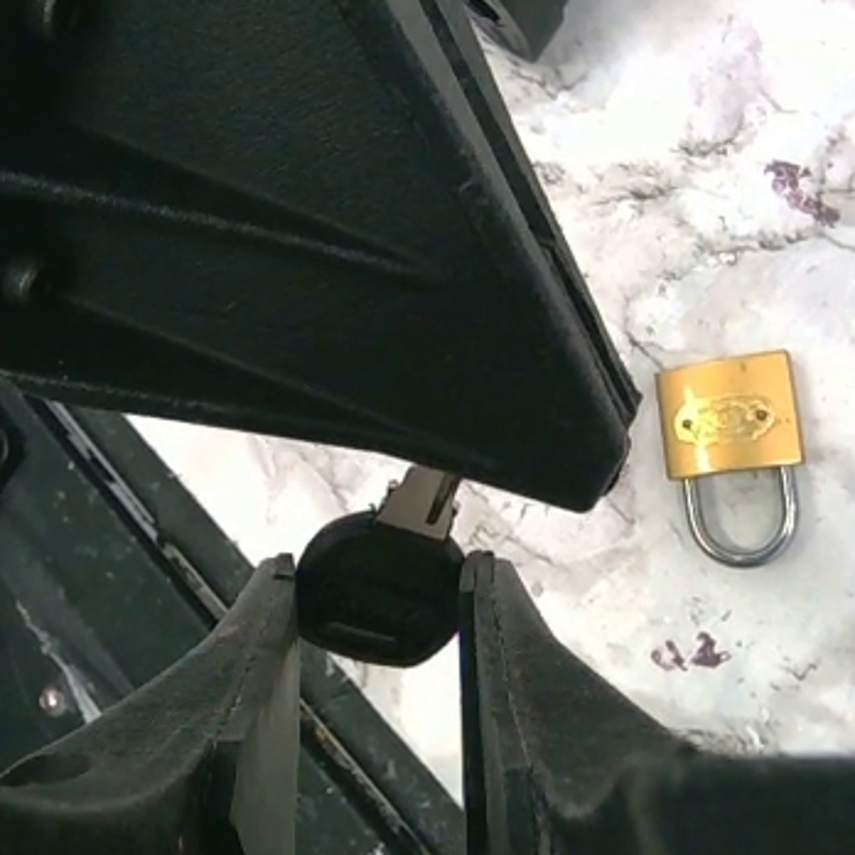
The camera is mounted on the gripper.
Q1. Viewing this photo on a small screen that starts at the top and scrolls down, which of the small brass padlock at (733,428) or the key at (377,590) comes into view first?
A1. The small brass padlock.

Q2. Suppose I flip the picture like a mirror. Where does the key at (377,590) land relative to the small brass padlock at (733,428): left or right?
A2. Right.

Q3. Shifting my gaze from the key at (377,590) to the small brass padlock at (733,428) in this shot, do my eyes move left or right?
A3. Right.

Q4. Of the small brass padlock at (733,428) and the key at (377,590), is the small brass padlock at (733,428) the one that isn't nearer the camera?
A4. Yes.

